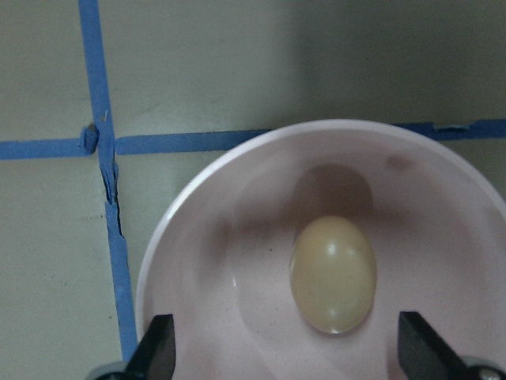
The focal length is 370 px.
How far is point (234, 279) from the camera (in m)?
0.198
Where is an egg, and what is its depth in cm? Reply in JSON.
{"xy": [333, 263], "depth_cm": 17.0}
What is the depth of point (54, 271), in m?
0.208
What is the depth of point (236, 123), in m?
0.192
